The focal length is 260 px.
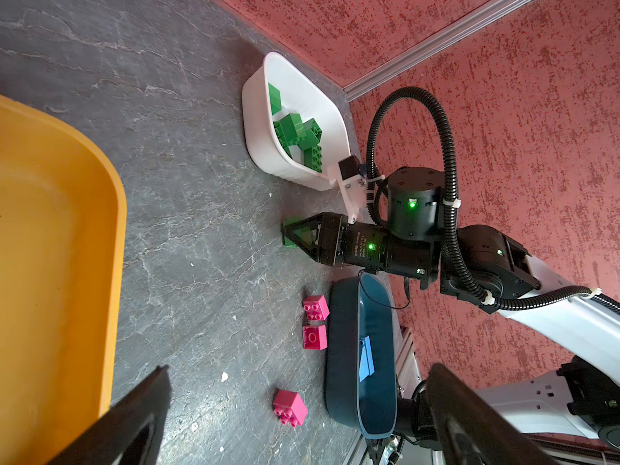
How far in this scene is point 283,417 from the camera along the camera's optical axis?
333 mm

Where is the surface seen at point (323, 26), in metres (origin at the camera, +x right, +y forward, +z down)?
(0.026, 0.544, -0.401)

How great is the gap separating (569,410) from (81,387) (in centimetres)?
52.4

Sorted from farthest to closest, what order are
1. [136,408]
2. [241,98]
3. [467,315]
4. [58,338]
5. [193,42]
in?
[467,315] → [241,98] → [193,42] → [58,338] → [136,408]

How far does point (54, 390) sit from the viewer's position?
168 millimetres

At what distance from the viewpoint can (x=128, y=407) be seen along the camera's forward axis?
72mm

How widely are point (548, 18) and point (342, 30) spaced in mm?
458

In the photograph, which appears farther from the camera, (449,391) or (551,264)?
(551,264)

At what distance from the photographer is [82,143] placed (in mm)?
161

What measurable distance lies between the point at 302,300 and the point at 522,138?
2.132 ft

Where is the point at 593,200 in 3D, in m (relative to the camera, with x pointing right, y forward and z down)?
(0.623, 0.603, -0.066)

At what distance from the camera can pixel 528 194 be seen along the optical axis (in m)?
0.66

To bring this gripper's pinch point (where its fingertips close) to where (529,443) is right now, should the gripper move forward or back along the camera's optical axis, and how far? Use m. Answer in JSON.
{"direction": "back", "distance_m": 0.030}

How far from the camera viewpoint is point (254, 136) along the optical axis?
1.193ft

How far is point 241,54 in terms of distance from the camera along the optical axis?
0.41 m

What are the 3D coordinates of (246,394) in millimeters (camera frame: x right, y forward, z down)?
(-75, 306, 178)

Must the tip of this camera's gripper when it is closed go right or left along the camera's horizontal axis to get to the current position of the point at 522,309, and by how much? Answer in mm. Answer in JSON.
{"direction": "right", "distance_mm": 217}

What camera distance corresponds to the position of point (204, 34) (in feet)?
1.17

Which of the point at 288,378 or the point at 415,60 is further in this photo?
the point at 415,60

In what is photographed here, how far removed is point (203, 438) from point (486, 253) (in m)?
0.34

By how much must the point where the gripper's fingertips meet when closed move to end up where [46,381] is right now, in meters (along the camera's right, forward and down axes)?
(-0.172, 0.073, 0.043)

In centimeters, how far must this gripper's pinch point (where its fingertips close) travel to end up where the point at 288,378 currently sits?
31.0

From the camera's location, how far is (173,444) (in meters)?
0.23

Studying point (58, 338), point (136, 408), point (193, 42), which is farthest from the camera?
point (193, 42)

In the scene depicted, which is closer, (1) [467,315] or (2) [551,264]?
(2) [551,264]

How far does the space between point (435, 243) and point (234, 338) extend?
0.25 metres

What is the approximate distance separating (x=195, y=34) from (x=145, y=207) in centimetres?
24.7
